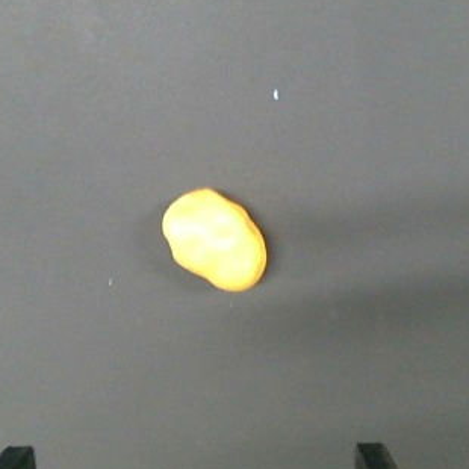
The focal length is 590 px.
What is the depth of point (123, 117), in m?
0.487
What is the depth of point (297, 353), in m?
0.548
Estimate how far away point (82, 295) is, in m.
0.534
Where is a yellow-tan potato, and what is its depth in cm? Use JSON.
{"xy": [214, 238], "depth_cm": 46.5}
